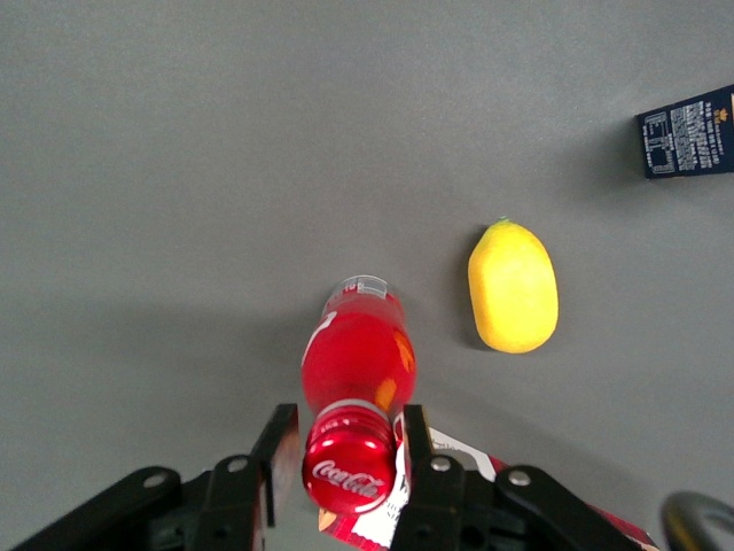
> At what distance from the camera does the lemon located at 513,287 appear?
260 millimetres
> Work out how far the spot at pixel 601,293 is from the camera's viewpoint.
307 millimetres
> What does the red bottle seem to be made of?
Plastic
> Distance of the spot at pixel 84,21 from the lens?
271 millimetres
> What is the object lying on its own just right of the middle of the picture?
It looks like a yellow lemon.
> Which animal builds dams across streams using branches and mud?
A beaver
> How much farther into the scene does the spot at pixel 203,33 lie than the bottle located at 354,362?
104 millimetres
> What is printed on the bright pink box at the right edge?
The box is dark blue, with pale printing
